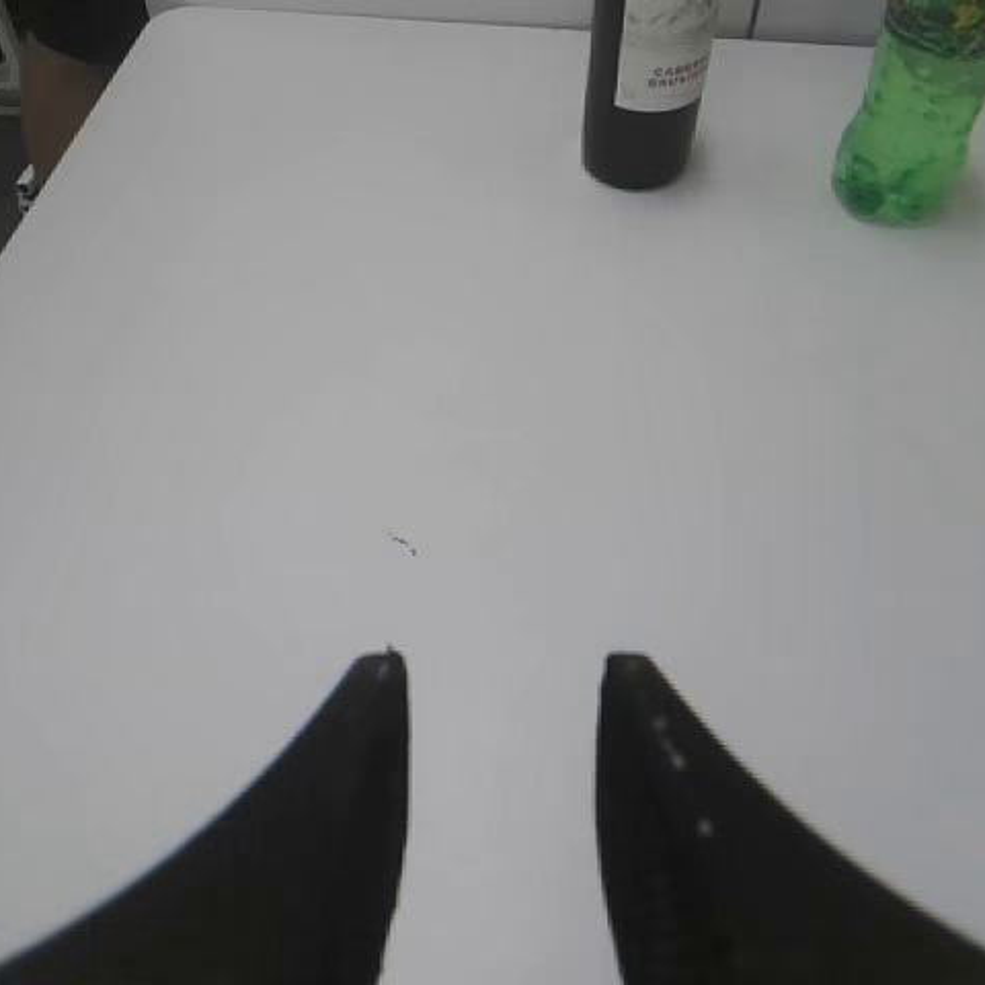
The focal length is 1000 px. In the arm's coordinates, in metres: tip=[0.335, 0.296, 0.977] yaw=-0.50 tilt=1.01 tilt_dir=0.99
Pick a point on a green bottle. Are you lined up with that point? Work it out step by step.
Green bottle: pixel (916, 113)
Where the gripper would land if lowered vertically: below the picture
Offset right in the picture ≈ 0.207 m
Offset up in the picture ≈ 0.357 m
Picture right, in the arm's axes = (cos(yaw), sin(yaw)) = (cos(-0.50), sin(-0.50)) = (0.878, -0.479)
Picture up, in the arm's axes = (-sin(yaw), cos(yaw)) = (0.479, 0.878)
Move = offset right × picture right + offset up × picture up = 0.207 × (0.878, -0.479) + 0.357 × (0.479, 0.878) = (0.353, 0.214) m
New position = tip + move = (0.335, 0.296) + (0.353, 0.214) = (0.688, 0.510) m
Distance to move = √(0.353² + 0.214²) = 0.413 m
Lined up (within 0.02 m)? 0.413 ≥ 0.02, so no
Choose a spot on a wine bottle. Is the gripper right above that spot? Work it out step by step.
Wine bottle: pixel (649, 93)
Where the gripper would land if lowered vertically: below the picture
Offset right in the picture ≈ 0.090 m
Offset up in the picture ≈ 0.375 m
Picture right, in the arm's axes = (cos(yaw), sin(yaw)) = (cos(-0.50), sin(-0.50)) = (0.878, -0.479)
Picture up, in the arm's axes = (-sin(yaw), cos(yaw)) = (0.479, 0.878)
Move = offset right × picture right + offset up × picture up = 0.090 × (0.878, -0.479) + 0.375 × (0.479, 0.878) = (0.259, 0.286) m
New position = tip + move = (0.335, 0.296) + (0.259, 0.286) = (0.594, 0.582) m
Distance to move = √(0.259² + 0.286²) = 0.386 m
Lined up (within 0.02 m)? 0.386 ≥ 0.02, so no
